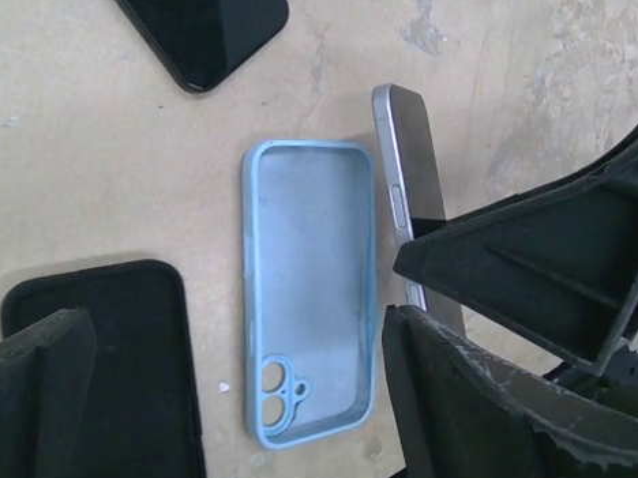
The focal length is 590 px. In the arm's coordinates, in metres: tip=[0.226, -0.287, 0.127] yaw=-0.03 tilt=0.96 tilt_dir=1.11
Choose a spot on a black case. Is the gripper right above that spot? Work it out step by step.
Black case: at (147, 406)
Going straight down, the gripper lands at: (110, 280)
Gap right in the picture ≈ 0.018 m
Gap up in the picture ≈ -0.056 m
Picture right, in the arm's axes = (cos(yaw), sin(yaw)) = (cos(-0.03), sin(-0.03)) = (1.000, -0.030)
Picture up, in the arm's axes = (-sin(yaw), cos(yaw)) = (0.030, 1.000)
Move = gap right × picture right + gap up × picture up = 0.018 × (1.000, -0.030) + (-0.056) × (0.030, 1.000) = (0.016, -0.057) m
New position = tip + move = (0.226, -0.287) + (0.016, -0.057) = (0.242, -0.344) m
Length of the move = √(0.016² + (-0.057)²) = 0.059 m
Lined up (within 0.02 m)? 0.059 ≥ 0.02, so no
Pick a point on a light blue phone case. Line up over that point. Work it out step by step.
Light blue phone case: at (308, 283)
Going straight down, the gripper lands at: (110, 280)
Gap right in the picture ≈ 0.105 m
Gap up in the picture ≈ -0.007 m
Picture right, in the arm's axes = (cos(yaw), sin(yaw)) = (cos(-0.03), sin(-0.03)) = (1.000, -0.030)
Picture up, in the arm's axes = (-sin(yaw), cos(yaw)) = (0.030, 1.000)
Move = gap right × picture right + gap up × picture up = 0.105 × (1.000, -0.030) + (-0.007) × (0.030, 1.000) = (0.105, -0.010) m
New position = tip + move = (0.226, -0.287) + (0.105, -0.010) = (0.331, -0.297) m
Length of the move = √(0.105² + (-0.010)²) = 0.105 m
Lined up to begin with (within 0.02 m)? 0.105 ≥ 0.02, so no
